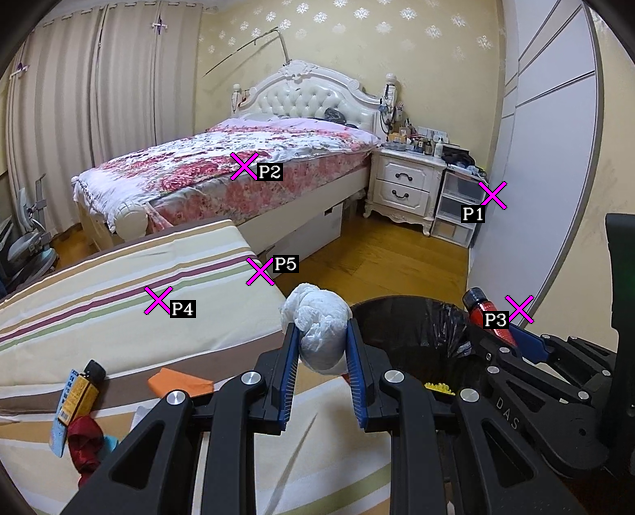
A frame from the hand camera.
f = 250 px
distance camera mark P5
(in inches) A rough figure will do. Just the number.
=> 11
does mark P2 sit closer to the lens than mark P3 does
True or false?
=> false
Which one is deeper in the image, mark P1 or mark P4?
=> mark P1
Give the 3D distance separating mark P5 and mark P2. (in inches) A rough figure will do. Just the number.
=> 26
